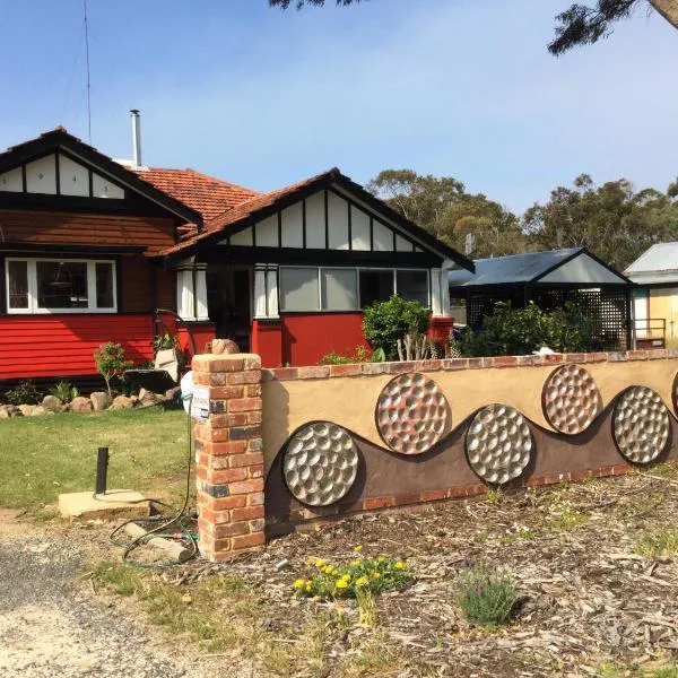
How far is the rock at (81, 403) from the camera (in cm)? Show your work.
Opposite edges: (68, 405), (92, 405)
Physical size ≈ 40.1 cm
Apparent size = 92 − 68 = 24 px
Focal length ≈ 770 px
Depth = focal length × physical size / apparent size = 770 × 40.1 / 24 = 1286.5 cm
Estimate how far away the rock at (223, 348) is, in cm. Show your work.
Opposite edges: (210, 348), (238, 347)
Physical size ≈ 18.1 cm
Apparent size = √((238 − 210)² + (348 − 347)²) = 28 px
Depth = focal length × physical size / apparent size = 770 × 18.1 / 28 = 497.8 cm
